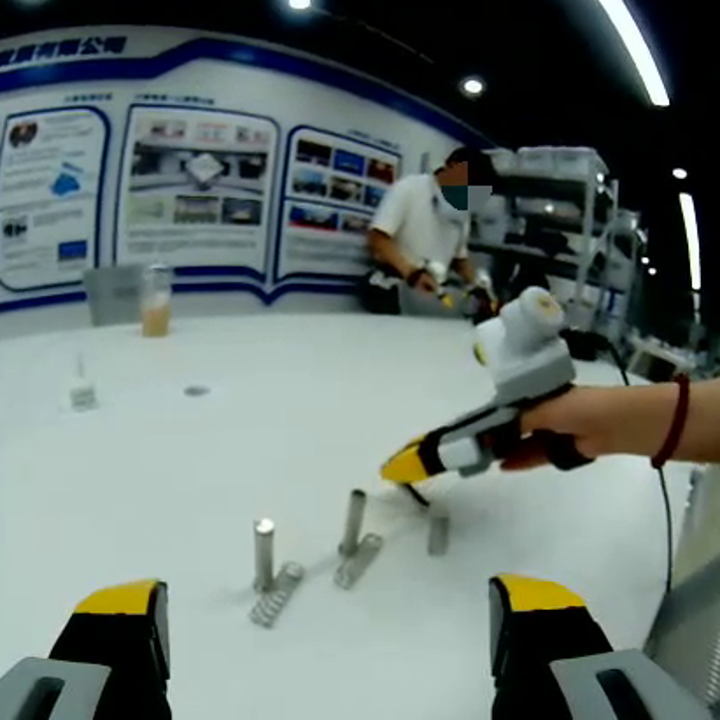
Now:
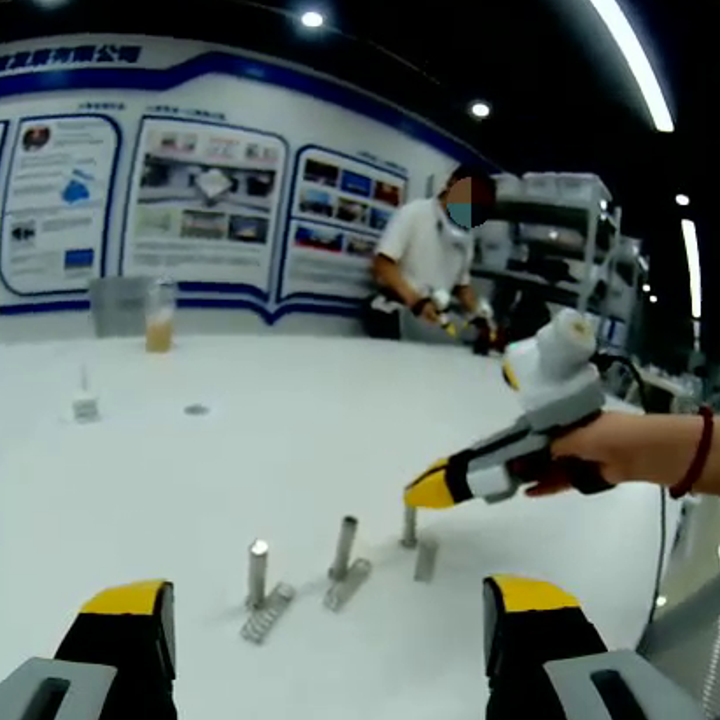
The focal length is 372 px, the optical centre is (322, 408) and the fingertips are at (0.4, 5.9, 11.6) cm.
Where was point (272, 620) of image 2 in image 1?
[281, 602]
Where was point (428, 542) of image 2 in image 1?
[438, 514]
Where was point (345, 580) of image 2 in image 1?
[356, 557]
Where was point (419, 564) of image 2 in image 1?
[432, 537]
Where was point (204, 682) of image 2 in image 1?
[209, 669]
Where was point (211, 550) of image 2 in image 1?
[212, 537]
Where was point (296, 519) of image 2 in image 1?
[299, 496]
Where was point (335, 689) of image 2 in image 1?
[348, 671]
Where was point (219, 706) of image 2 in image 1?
[225, 693]
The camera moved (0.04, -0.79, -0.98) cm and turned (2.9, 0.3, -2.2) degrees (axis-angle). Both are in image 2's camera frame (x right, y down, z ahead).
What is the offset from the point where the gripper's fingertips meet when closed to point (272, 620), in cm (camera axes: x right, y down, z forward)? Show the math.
Same point in image 1: (281, 602)
Lens distortion: too large to triangulate
Depth ≈ 22.8 cm
Right of the camera ≈ -3.5 cm
Down from the camera ≈ 14.8 cm
From the fingertips = (right, down, depth) − fingertips = (-3.5, 14.8, 22.8) − (0.4, 5.9, 11.6) = (-3.9, 8.9, 11.2) cm
Between the fingers? no
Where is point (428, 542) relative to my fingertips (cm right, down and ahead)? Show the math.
Same point in image 1: (438, 514)
Lens distortion: small
Without the rotation = (438, 514) rotated by (-2.9, -0.3, 2.2) degrees = (433, 539)
Parallax in x = 433 − 428 = 5 px, too small to triangulate
Depth ≈ 33.1 cm
Right of the camera ≈ 10.1 cm
Down from the camera ≈ 12.9 cm
From the fingertips = (right, down, depth) − fingertips = (10.1, 12.9, 33.1) − (0.4, 5.9, 11.6) = (9.7, 7.0, 21.5) cm
Between the fingers? no
